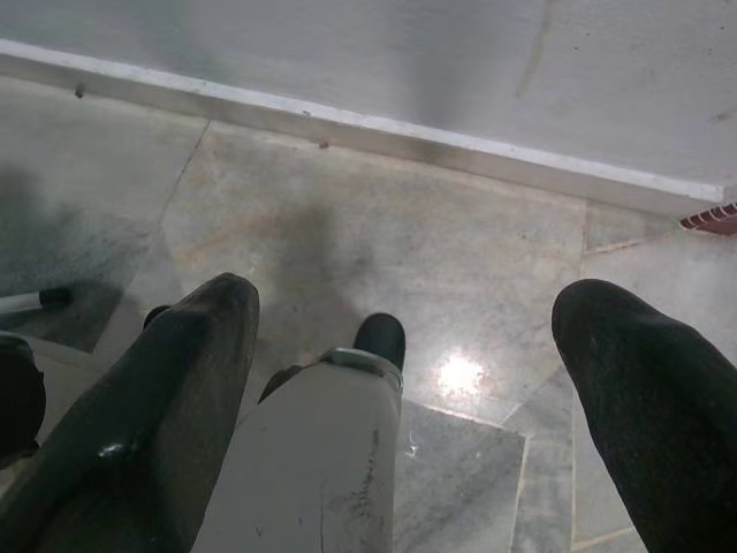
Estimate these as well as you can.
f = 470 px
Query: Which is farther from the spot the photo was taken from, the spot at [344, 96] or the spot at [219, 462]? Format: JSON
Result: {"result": "spot at [344, 96]"}
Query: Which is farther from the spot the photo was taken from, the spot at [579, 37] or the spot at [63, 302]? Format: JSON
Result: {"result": "spot at [63, 302]"}
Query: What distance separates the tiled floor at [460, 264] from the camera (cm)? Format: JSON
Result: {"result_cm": 65.4}
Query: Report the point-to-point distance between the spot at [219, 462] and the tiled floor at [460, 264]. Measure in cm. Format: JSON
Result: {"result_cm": 59.5}
